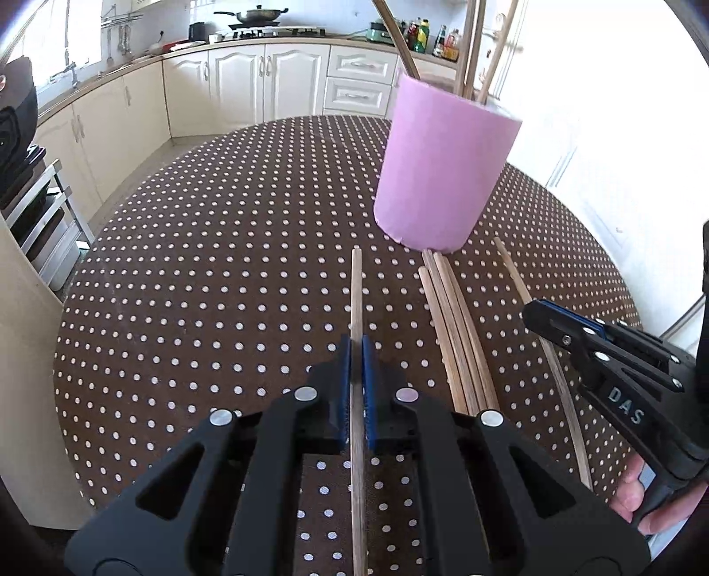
Is the camera more than 4 cm away from the point at (360,425)?
a: No b: Yes
Answer: b
Is the camera more than 8 cm away from the point at (492,172)?
a: Yes b: No
Answer: a
Is the camera more than 210 cm away from the point at (358,86)?
a: No b: Yes
Answer: a
Is the camera more than 8 cm away from the point at (409,262)?
a: No b: Yes
Answer: b
Is the camera more than 60 cm away from the point at (312,110)?
a: No b: Yes
Answer: b
Is the camera more than 30 cm away from the point at (367,211)?
a: No b: Yes
Answer: a
